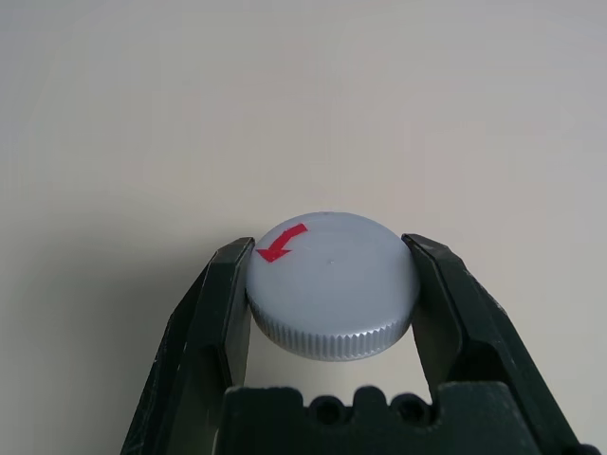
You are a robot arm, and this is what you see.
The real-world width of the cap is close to 4.7 centimeters.
